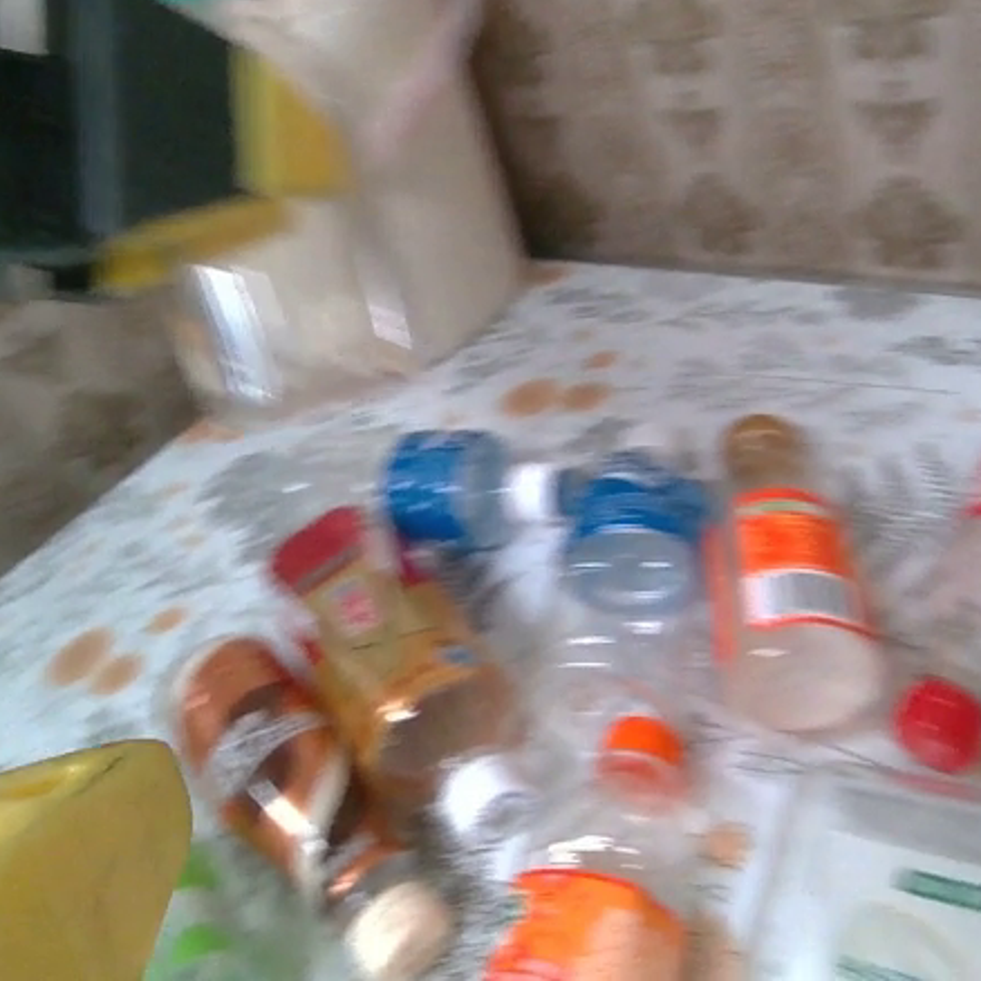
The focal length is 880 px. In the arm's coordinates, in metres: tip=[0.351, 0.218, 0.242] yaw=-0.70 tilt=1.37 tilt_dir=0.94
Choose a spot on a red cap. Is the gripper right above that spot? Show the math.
Red cap: at (944, 722)
Going straight down, the gripper lands: below the picture
Error right in the picture ≈ 0.058 m
Error up in the picture ≈ 0.116 m
Picture right, in the arm's axes = (cos(yaw), sin(yaw)) = (cos(-0.70), sin(-0.70)) = (0.765, -0.644)
Picture up, in the arm's axes = (-sin(yaw), cos(yaw)) = (0.644, 0.765)
Move = error right · picture right + error up · picture up = 0.058 · (0.765, -0.644) + 0.116 · (0.644, 0.765) = (0.119, 0.051) m
Goal = tip + move = (0.351, 0.218) + (0.119, 0.051) = (0.470, 0.269) m
Length of the move = √(0.119² + 0.051²) = 0.129 m
Lined up (within 0.02 m)? 0.129 ≥ 0.02, so no
